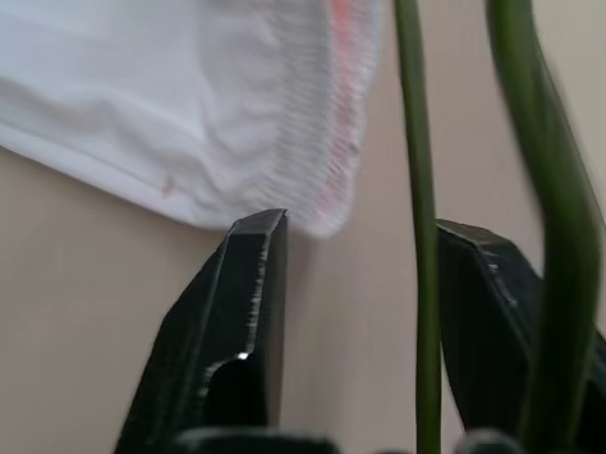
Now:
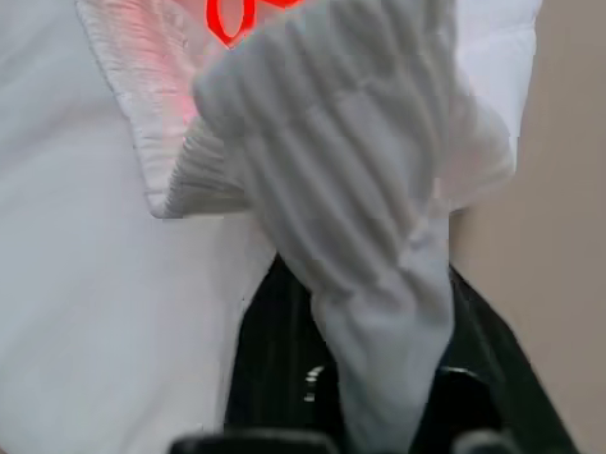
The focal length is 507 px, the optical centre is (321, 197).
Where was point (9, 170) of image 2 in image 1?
out of view
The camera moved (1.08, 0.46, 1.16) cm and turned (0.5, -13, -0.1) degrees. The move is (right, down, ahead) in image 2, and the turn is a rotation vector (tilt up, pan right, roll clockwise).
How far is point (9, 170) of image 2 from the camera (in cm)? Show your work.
Match in image 1: out of view, so can't triangulate
Estimated depth ≈ 19.2 cm
